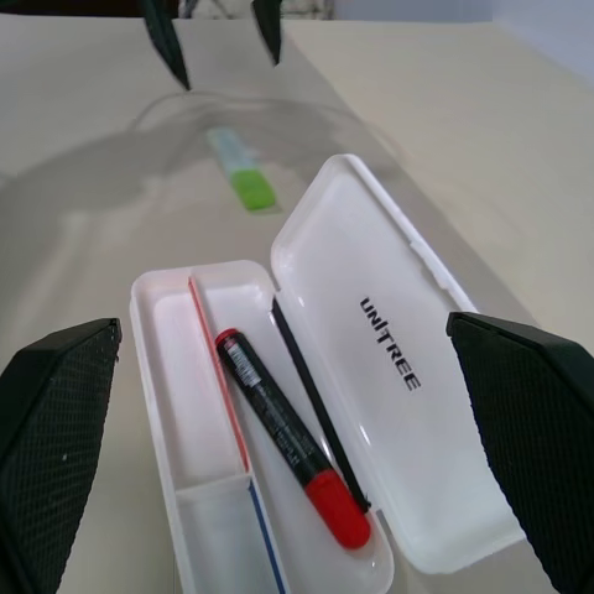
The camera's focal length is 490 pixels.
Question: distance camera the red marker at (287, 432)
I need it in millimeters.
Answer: 232 mm

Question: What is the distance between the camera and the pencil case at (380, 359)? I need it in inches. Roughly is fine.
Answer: 9 in

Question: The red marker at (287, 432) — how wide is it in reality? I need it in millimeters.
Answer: 16 mm

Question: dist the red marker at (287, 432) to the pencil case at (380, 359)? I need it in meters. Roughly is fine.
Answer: 0.06 m

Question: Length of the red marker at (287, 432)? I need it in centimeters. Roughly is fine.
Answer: 12 cm

